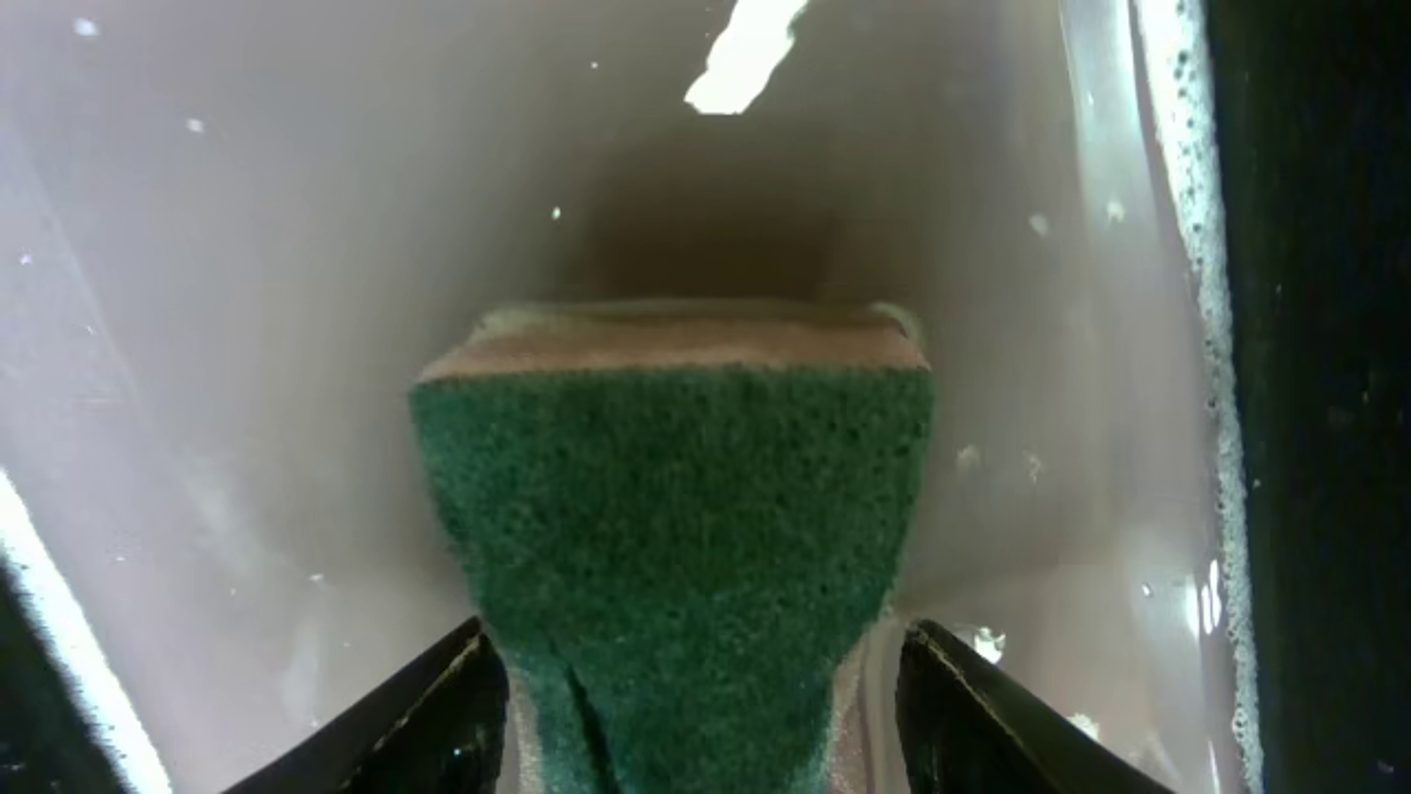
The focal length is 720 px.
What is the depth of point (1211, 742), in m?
0.11
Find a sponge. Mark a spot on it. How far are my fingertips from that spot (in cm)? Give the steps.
Where the fingertips would meet: pixel (697, 657), depth ≈ 9.5 cm
Sponge: pixel (673, 444), depth ≈ 6.8 cm
Ahead = object depth - fingertip depth = 6.8 - 9.5 = -2.7 cm
Right of the fingertips ≈ -0.2 cm
Down from the fingertips ≈ -3.0 cm
Straight-line distance = sqrt(ahead^2 + right^2 + down^2) = sqrt((-2.7)^2 + (-0.2)^2 + (-3.0)^2) = 4.0 cm
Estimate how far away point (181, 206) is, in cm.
9.2
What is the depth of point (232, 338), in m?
0.10
